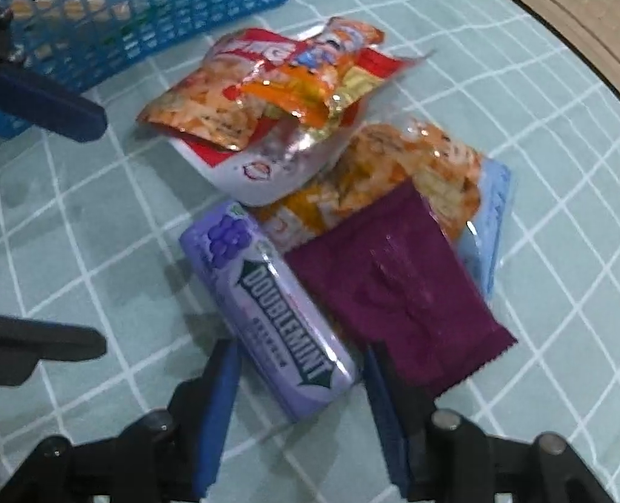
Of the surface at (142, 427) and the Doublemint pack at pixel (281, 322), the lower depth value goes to the surface at (142, 427).
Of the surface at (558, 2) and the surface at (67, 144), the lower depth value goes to the surface at (67, 144).
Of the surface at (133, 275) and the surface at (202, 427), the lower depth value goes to the surface at (202, 427).
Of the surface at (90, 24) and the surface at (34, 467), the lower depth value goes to the surface at (34, 467).
